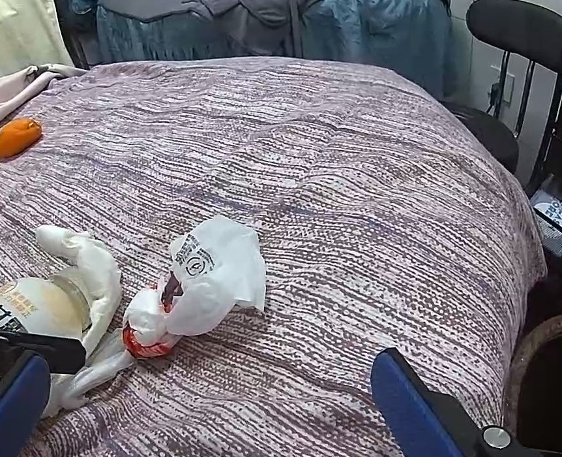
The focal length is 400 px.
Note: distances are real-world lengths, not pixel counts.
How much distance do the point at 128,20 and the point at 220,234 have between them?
4.820ft

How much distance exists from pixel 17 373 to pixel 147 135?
269 mm

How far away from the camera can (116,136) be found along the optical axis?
1.114 ft

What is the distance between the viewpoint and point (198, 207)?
10.16 inches

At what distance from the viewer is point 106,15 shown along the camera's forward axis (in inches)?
60.46

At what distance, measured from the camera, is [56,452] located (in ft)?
0.44

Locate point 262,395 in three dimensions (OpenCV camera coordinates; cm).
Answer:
(-0.6, 6.7, 15.2)

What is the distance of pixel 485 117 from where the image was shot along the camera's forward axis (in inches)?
31.71

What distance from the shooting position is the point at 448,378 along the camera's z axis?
146 mm

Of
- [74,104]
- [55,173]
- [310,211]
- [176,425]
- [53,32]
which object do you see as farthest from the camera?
[53,32]

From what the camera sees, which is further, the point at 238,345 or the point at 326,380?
the point at 238,345

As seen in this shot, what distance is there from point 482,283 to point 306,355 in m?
0.10

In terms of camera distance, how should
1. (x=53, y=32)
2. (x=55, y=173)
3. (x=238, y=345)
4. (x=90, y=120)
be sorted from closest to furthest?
(x=238, y=345), (x=55, y=173), (x=90, y=120), (x=53, y=32)

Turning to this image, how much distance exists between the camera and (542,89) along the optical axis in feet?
2.59

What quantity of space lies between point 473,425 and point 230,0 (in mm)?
846

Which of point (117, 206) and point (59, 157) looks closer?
point (117, 206)

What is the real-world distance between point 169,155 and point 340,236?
0.523 feet

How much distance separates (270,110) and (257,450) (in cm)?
25.3

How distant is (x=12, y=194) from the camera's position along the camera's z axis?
30.8 centimetres

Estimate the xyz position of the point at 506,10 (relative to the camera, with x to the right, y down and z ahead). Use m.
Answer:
(0.532, -0.485, 0.707)

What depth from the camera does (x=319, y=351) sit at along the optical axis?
160 mm

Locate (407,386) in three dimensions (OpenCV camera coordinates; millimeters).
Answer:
(34, 40, 95)

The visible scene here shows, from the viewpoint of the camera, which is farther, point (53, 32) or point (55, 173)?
point (53, 32)
